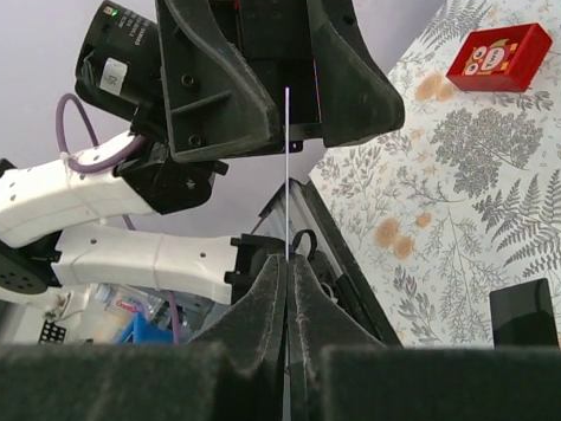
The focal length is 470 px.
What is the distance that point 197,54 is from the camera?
0.738 ft

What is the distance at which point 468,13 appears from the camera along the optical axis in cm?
63.6

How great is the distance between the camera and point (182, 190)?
37.5 cm

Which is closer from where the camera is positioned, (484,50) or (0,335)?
(484,50)

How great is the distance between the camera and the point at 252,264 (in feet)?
1.678

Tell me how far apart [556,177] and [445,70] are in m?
0.265

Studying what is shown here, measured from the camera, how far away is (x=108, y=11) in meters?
0.292

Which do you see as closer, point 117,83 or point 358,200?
point 117,83

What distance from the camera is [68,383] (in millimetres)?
32

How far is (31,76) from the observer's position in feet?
2.157

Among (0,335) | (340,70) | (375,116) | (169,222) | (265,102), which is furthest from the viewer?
(0,335)

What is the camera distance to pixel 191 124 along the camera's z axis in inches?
8.80

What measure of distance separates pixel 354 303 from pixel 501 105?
0.284 m

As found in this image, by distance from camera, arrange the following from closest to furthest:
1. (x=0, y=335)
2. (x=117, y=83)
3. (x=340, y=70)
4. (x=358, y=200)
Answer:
(x=340, y=70) → (x=117, y=83) → (x=358, y=200) → (x=0, y=335)

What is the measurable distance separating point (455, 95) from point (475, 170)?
13.4cm

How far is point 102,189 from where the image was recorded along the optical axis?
0.396m

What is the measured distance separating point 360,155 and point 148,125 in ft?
1.387

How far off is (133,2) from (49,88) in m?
0.175

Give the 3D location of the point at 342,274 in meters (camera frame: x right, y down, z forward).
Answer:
(0.081, 0.084, 0.604)

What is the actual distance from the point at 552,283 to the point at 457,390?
40.6cm

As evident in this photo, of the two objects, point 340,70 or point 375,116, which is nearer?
point 375,116

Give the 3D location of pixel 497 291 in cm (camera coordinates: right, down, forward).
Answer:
(19.5, 7.3, 41.0)

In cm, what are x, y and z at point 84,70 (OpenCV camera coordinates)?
(-12.5, -8.9, 29.6)
